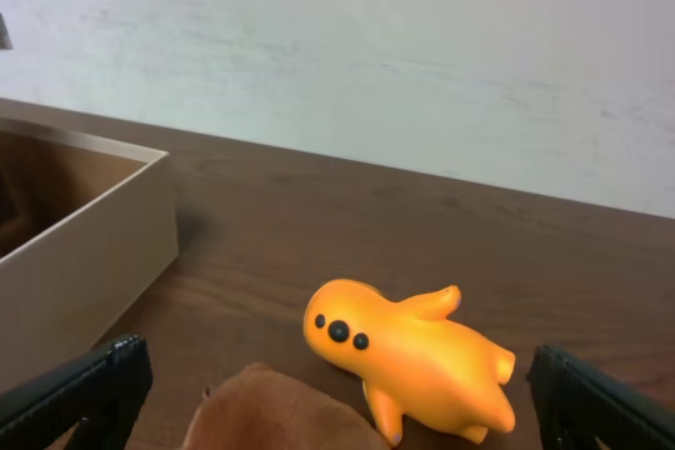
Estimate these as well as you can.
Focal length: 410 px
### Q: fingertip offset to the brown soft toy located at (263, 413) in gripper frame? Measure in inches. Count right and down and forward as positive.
[-1.4, +3.6, +2.6]

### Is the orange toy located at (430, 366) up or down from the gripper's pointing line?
down

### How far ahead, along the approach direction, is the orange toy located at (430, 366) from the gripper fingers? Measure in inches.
4.3

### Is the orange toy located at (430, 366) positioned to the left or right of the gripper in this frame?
right

